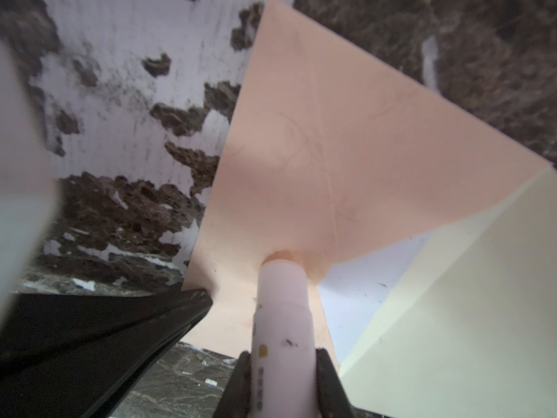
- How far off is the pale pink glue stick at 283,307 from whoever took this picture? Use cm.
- 8.9 cm.
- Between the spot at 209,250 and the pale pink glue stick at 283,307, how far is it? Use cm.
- I'd say 4.4 cm.
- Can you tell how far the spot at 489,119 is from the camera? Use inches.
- The spot at 489,119 sits about 3.2 in away.
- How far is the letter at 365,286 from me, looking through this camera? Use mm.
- 116 mm or so.
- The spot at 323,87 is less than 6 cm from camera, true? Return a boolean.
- false
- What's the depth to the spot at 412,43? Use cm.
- It's 7.2 cm away.
